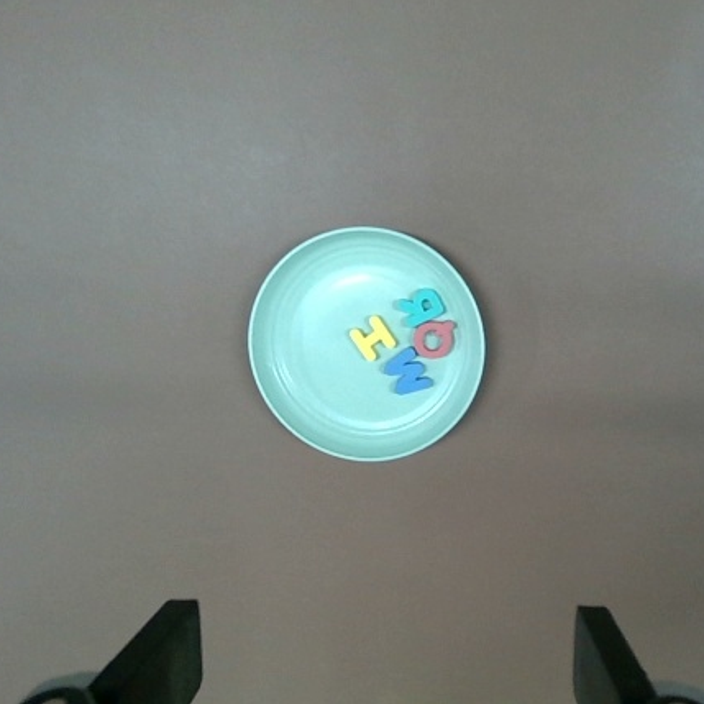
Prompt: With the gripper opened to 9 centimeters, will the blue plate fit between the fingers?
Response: No.

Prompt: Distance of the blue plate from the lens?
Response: 56.9 centimeters.

